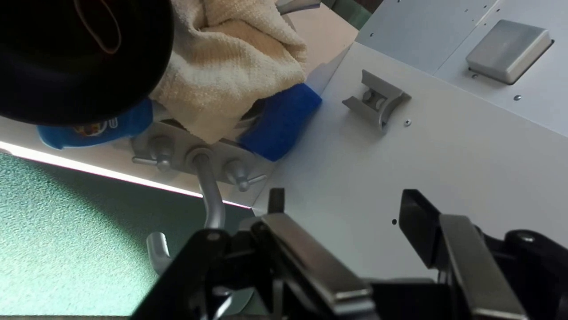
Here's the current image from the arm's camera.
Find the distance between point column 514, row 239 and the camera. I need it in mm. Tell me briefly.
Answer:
I'd say 126 millimetres.
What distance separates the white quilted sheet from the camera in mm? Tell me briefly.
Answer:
No white quilted sheet in view, so I can't say.
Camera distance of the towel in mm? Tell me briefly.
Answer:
The camera is 324 millimetres from the towel.
